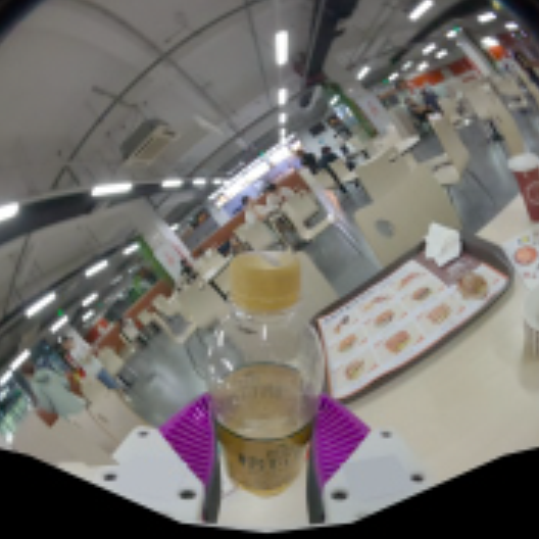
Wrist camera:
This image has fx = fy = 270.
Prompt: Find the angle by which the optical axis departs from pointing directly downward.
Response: 75°

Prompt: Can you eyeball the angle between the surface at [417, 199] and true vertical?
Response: 18°

